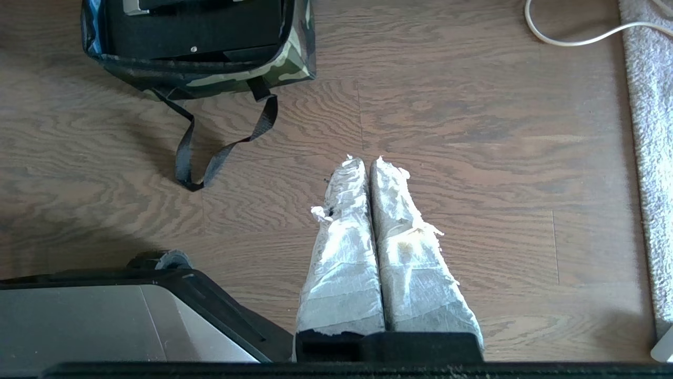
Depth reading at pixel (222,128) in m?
About 0.626 metres.
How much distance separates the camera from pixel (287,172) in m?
About 0.617 metres.
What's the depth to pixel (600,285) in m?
About 0.593 metres.
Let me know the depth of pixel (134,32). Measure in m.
About 0.483 metres.
